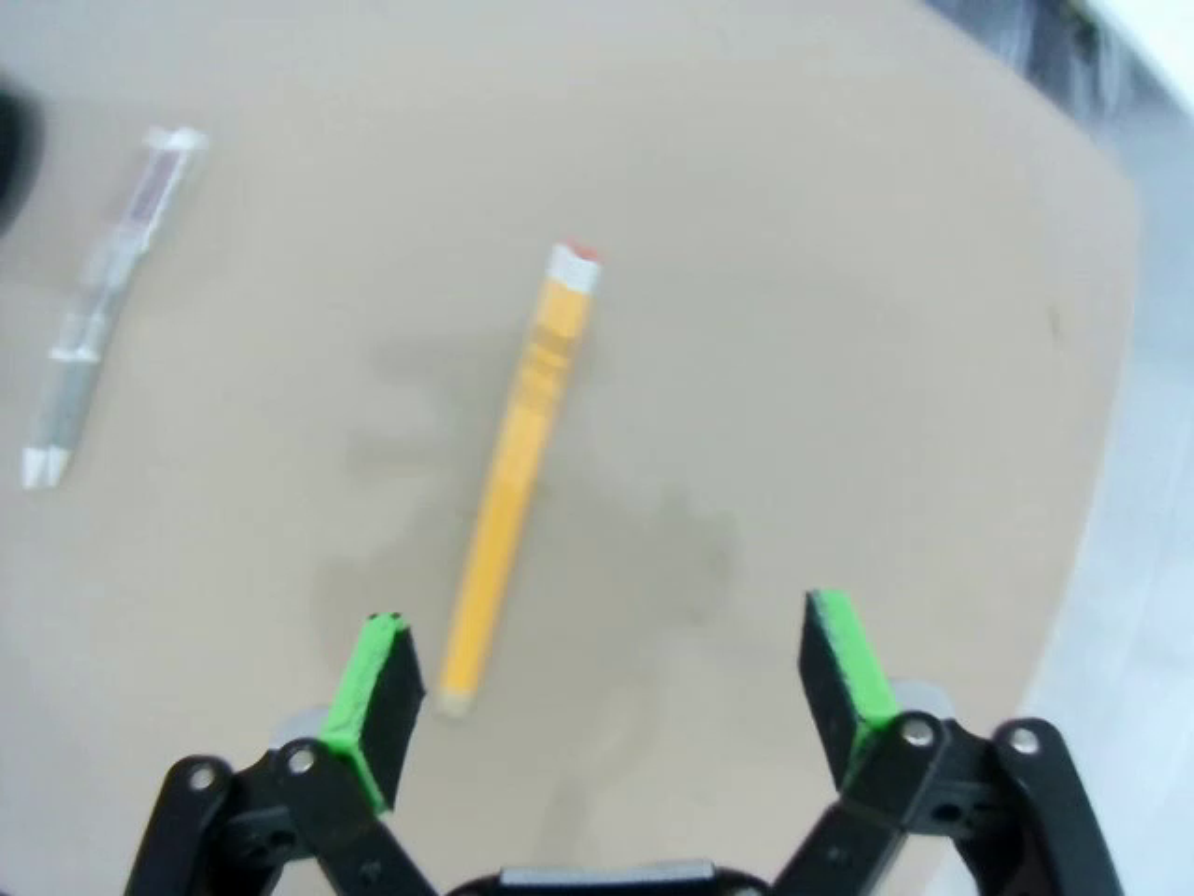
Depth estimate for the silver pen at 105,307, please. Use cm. about 19.7 centimeters
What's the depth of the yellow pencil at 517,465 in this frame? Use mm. about 243 millimeters
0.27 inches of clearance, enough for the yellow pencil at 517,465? no
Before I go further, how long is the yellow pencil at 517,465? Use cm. about 18.1 centimeters
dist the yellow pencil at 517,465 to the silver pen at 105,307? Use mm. about 169 millimeters
